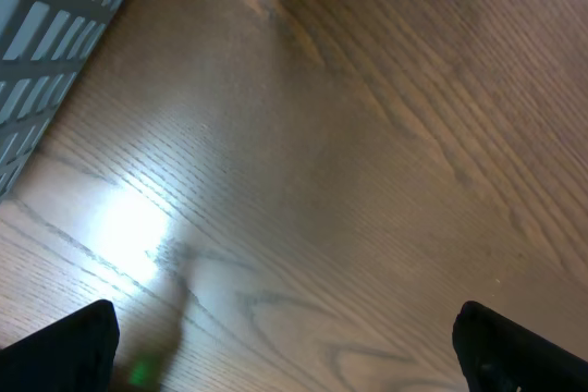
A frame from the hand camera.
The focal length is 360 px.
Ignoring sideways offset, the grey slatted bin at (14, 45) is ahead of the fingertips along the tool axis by 0.090 m.
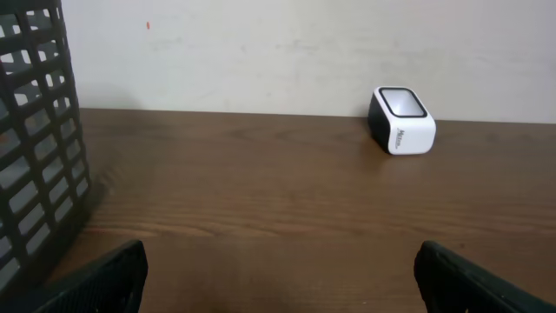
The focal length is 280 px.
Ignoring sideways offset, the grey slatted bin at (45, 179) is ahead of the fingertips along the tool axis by 0.125 m.
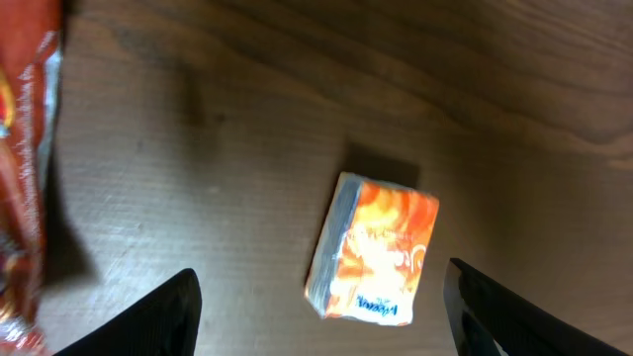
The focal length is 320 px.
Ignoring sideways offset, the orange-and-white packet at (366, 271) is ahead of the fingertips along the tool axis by 0.055 m.
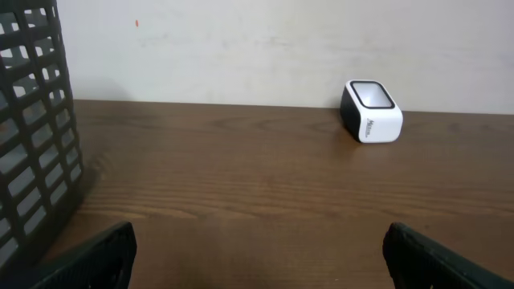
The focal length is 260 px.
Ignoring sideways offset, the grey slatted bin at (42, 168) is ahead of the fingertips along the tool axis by 0.125 m.
